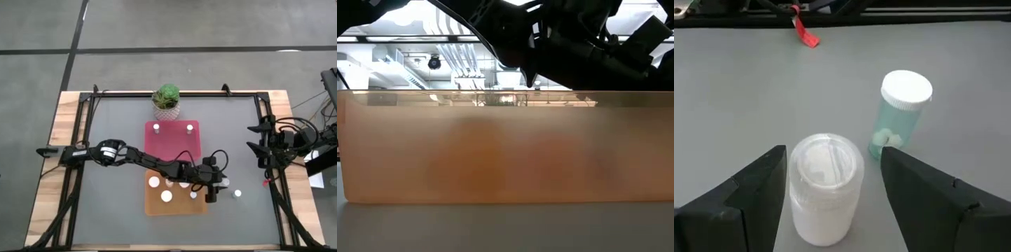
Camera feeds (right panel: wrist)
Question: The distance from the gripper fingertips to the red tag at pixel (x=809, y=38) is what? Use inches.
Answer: Close to 7.1 in.

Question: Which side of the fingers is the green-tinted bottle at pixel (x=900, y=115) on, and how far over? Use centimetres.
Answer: About 3.8 cm right, I think.

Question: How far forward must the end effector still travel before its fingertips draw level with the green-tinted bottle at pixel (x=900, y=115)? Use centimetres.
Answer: The green-tinted bottle at pixel (x=900, y=115): 3.4 cm.

